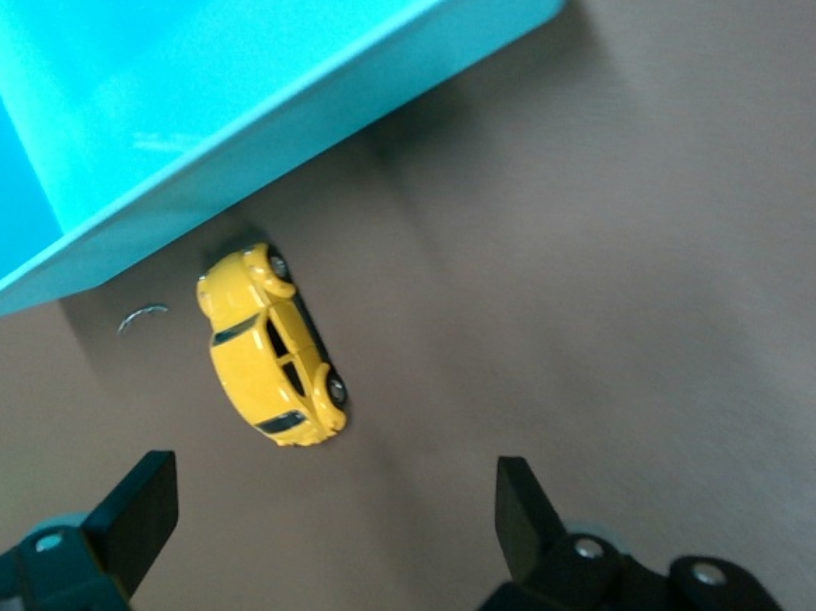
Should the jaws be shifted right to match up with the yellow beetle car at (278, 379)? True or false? False.
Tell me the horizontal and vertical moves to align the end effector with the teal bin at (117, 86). 0.134 m left and 0.159 m up.
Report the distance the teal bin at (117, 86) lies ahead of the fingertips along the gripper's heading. 0.155 m.
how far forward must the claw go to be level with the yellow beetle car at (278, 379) 0.092 m.
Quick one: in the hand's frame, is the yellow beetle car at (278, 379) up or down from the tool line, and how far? 0.008 m up.
